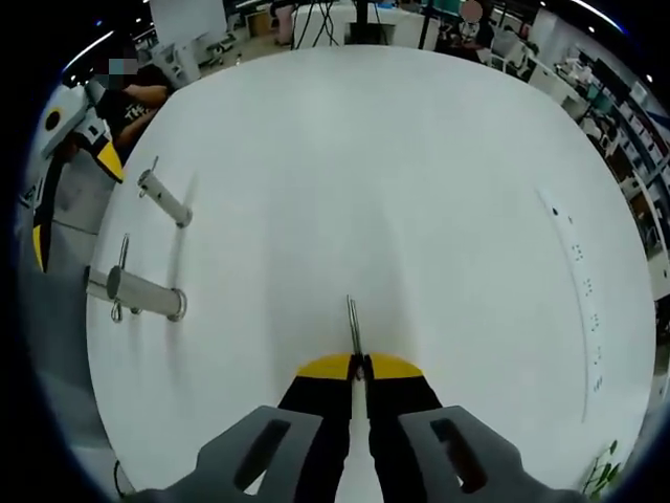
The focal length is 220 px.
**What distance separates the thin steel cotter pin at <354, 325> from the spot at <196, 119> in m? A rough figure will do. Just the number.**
0.34

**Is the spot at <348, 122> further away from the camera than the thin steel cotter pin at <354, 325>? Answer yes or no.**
Yes.

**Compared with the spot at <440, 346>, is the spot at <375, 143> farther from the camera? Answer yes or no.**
Yes.

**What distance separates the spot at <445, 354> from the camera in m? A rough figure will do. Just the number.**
0.12

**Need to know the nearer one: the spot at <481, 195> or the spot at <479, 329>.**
spot at <479, 329>

